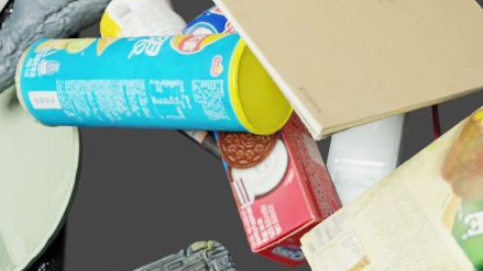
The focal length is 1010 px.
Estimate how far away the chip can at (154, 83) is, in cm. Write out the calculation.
Edge pixels: (15, 81), (281, 92)
Physical size across the line of sight ≈ 19.2 cm
Size in the image = √((281 − 15)² + (92 − 81)²) = 266 px
Distance from the camera = focal length × physical size / size in the image = 1010 × 19.2 / 266 = 72.9 cm
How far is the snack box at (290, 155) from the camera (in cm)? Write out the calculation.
Edge pixels: (217, 7), (302, 262)
Physical size across the line of sight ≈ 20.1 cm
Size in the image = √((302 − 217)² + (262 − 7)²) = 269 px
Distance from the camera = focal length × physical size / size in the image = 1010 × 20.1 / 269 = 75.5 cm
